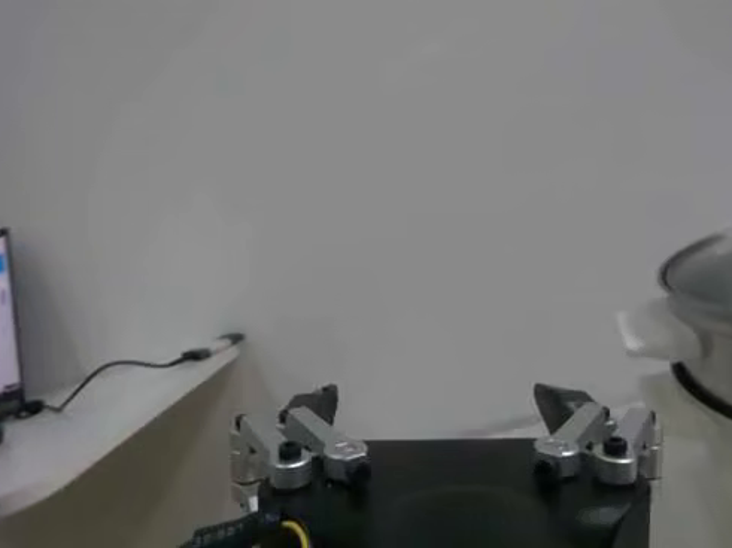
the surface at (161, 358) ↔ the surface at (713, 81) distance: 801mm
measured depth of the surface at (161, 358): 741mm
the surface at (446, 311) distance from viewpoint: 636mm
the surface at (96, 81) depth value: 687mm
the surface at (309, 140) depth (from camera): 636mm
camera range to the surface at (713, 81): 517mm
